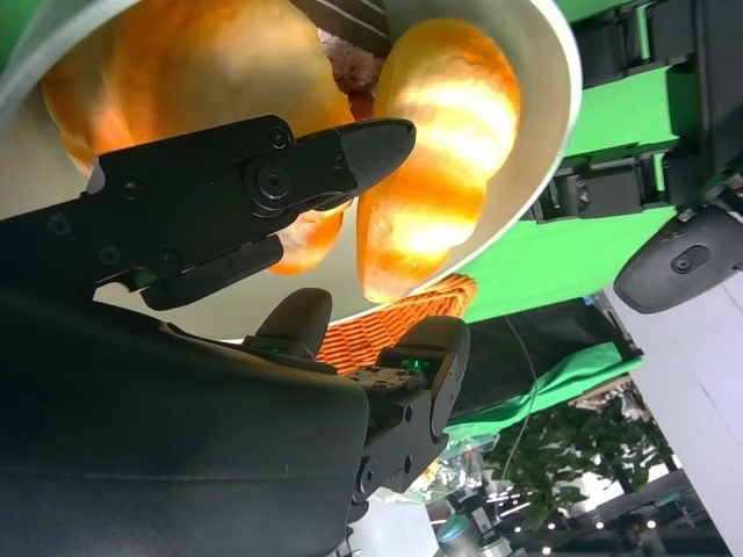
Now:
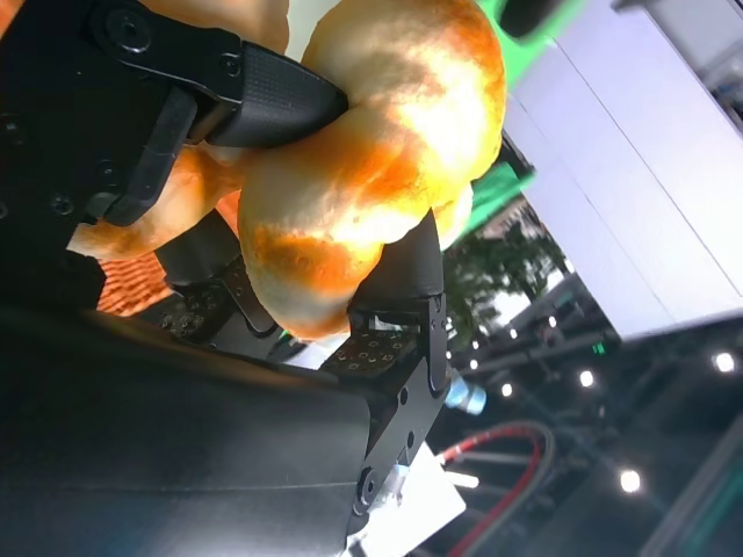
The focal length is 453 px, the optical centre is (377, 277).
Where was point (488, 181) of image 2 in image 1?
[588, 358]
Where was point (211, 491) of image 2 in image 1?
on the gripper
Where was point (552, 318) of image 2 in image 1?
[651, 521]
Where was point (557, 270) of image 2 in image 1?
[662, 463]
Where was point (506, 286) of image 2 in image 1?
[597, 466]
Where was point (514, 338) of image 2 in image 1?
[600, 529]
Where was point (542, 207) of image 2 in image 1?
[648, 388]
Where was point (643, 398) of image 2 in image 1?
out of view
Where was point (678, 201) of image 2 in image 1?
out of view
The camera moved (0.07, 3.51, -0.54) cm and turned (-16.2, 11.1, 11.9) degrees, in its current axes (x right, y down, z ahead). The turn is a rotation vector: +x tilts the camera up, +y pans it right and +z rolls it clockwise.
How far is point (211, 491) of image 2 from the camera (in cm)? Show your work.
Same point in image 1: it moves with the camera, so can't triangulate
Depth ≈ 5.7 cm
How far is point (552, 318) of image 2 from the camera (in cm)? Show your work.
Same point in image 1: (651, 521)
Lens distortion: small
With the camera's turn undone = (651, 521) rotated by (16.2, -11.1, -11.9) degrees = (550, 319)
Disparity in x = 550 − 552 = -2 px, too small to triangulate
Depth ≈ 515.8 cm
